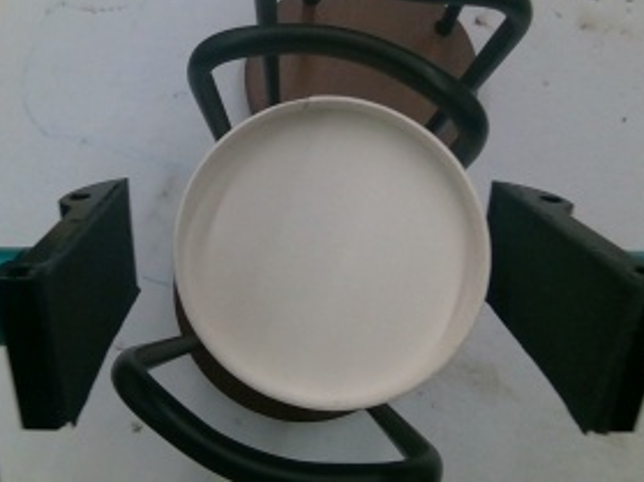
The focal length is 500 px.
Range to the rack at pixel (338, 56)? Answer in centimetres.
The camera is 9.0 cm from the rack at pixel (338, 56).
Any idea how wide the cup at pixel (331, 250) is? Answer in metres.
Roughly 0.046 m.
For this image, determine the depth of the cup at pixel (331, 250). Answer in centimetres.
Somewhere near 7.6 cm.
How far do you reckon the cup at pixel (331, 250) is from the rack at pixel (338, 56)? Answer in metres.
They're about 0.036 m apart.
